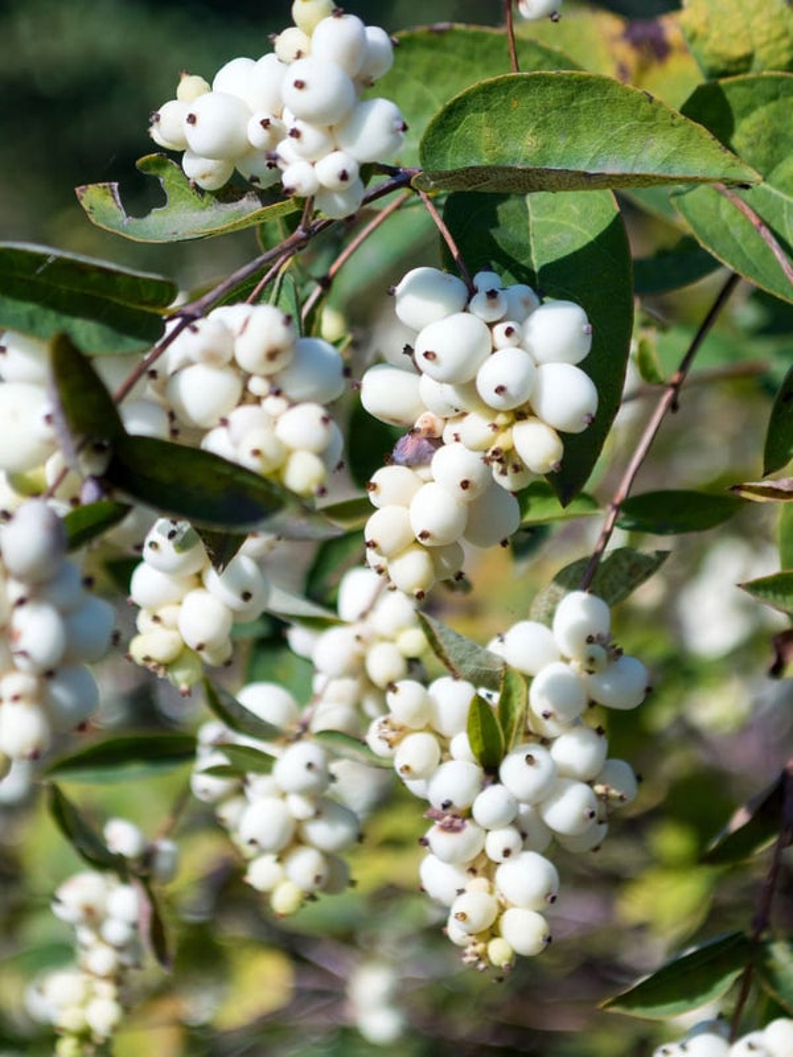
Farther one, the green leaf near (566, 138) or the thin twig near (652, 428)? the thin twig
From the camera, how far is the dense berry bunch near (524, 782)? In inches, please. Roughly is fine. 12 inches
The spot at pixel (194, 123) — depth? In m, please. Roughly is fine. 0.30 meters
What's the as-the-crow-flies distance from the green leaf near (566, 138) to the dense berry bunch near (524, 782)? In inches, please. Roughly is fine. 4 inches
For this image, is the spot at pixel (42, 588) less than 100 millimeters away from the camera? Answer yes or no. no
